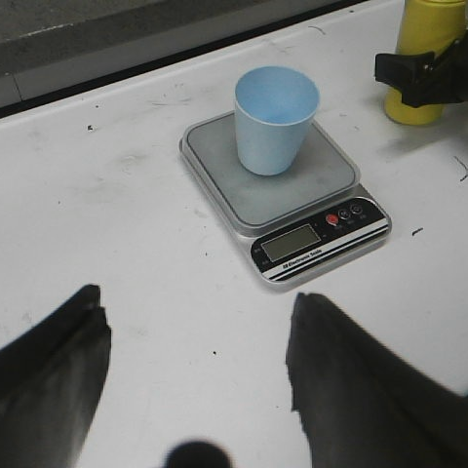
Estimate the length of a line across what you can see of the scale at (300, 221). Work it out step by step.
True size ≈ 14.3 cm
Edges: (226, 223), (341, 151)
Size in pixels = √((341 − 226)² + (223 − 151)²) = 136 px
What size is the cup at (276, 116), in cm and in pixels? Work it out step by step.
True size ≈ 9.8 cm
Edges: (276, 66), (276, 174)
Size in pixels = 174 − 66 = 108 px
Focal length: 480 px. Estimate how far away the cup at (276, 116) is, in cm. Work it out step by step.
Depth = focal length × true size / size in pixels = 480 × 9.8 / 108 = 43.6 cm
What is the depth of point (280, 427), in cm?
37.1
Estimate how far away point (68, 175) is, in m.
0.51
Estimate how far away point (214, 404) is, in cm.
38.0
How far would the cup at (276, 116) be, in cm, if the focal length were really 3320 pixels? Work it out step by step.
Depth = focal length × true size / size in pixels = 3320 × 9.8 / 108 = 301.3 cm
